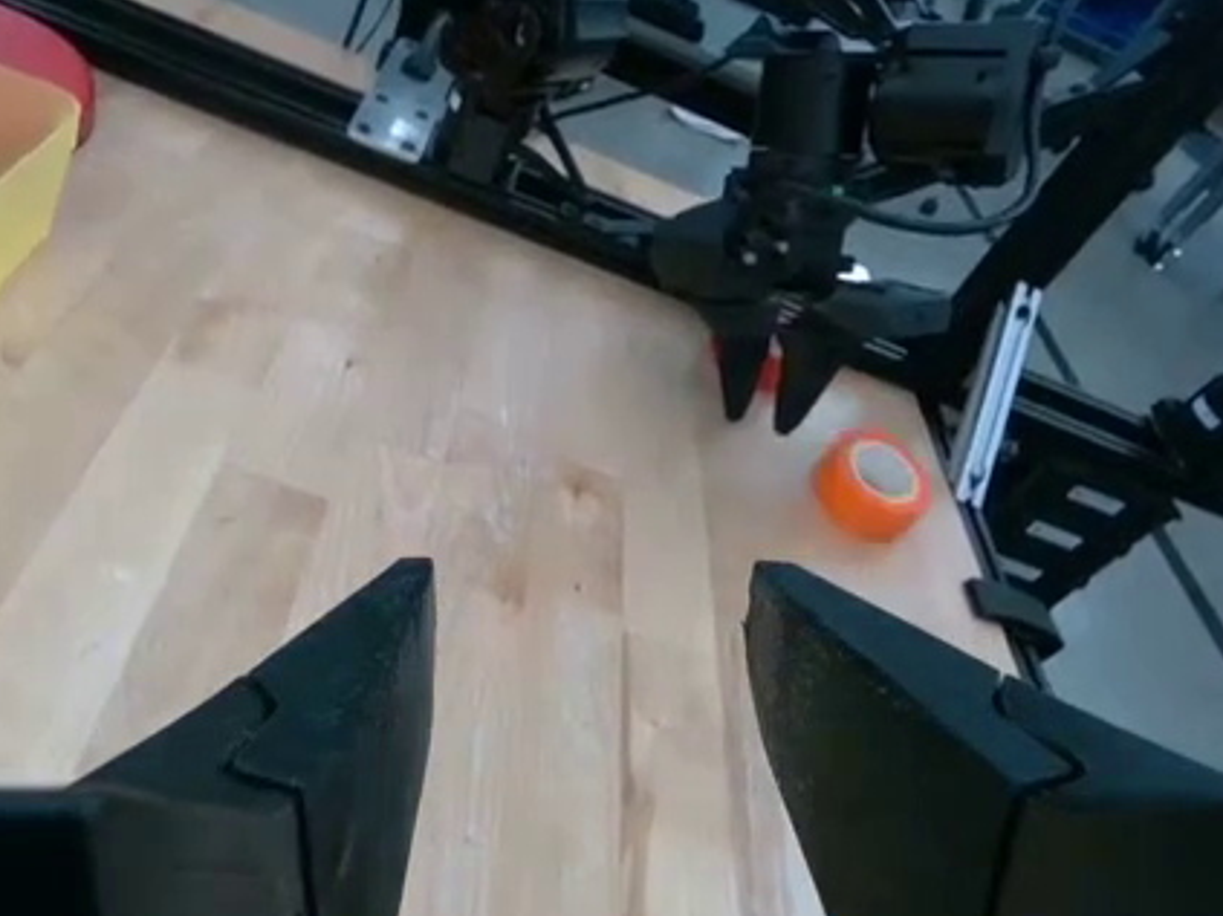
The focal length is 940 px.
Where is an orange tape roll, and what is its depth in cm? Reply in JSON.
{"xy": [868, 475], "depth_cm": 53.9}
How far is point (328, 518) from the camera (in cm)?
40.0
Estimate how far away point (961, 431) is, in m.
0.62
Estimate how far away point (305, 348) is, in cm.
47.3
